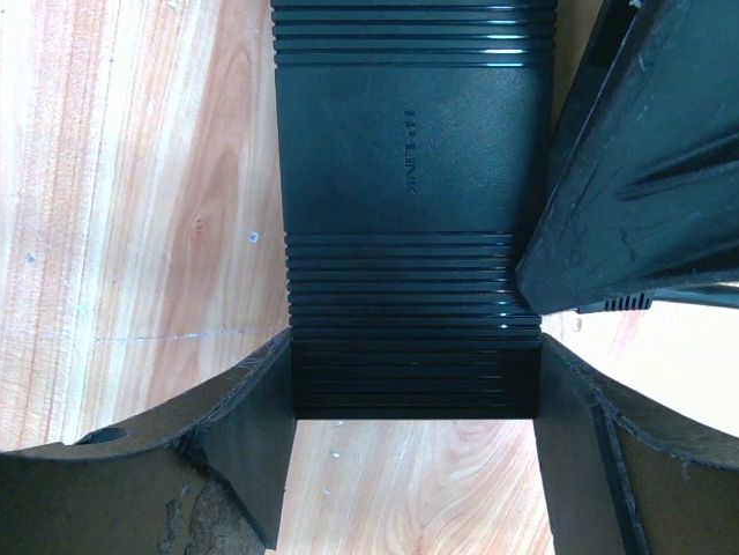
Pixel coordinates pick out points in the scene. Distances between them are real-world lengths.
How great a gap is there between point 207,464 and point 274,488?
0.135ft

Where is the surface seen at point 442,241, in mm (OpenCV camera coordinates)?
(18, -9, 122)

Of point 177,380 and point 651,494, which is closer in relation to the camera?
point 651,494

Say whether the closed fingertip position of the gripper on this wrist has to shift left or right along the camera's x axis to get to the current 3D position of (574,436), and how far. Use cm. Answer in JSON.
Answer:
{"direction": "right", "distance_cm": 2.8}

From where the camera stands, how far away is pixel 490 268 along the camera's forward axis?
122 mm

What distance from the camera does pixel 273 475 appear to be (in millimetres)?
112

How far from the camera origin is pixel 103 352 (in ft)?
0.530

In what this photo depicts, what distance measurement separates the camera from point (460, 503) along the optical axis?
171mm

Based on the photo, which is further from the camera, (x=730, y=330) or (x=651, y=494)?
(x=730, y=330)

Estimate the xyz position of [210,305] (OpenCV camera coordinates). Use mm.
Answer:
(-48, 9, 158)

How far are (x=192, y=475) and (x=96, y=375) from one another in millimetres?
108

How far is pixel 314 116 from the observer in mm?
120

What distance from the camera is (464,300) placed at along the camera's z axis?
124 mm

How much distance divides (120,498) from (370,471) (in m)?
0.123

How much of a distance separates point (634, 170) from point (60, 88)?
14.8 centimetres

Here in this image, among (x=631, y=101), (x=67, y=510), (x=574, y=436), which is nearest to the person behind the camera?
(x=67, y=510)

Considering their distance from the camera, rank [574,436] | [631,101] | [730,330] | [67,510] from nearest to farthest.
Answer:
1. [67,510]
2. [631,101]
3. [574,436]
4. [730,330]

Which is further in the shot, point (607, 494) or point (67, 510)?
point (607, 494)

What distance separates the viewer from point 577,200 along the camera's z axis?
95 mm

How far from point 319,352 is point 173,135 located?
75 millimetres

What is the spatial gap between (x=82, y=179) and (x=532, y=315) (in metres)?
0.131

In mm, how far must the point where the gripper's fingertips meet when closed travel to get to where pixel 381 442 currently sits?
42

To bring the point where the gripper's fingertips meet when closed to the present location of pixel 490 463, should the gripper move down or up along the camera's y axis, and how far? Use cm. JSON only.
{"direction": "down", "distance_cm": 4.5}

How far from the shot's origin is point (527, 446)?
166 mm

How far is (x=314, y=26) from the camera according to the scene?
0.116 metres

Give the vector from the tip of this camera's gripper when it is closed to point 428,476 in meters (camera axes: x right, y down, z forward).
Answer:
(0.006, 0.050, 0.021)

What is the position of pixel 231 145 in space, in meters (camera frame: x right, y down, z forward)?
(-0.039, -0.038, 0.147)
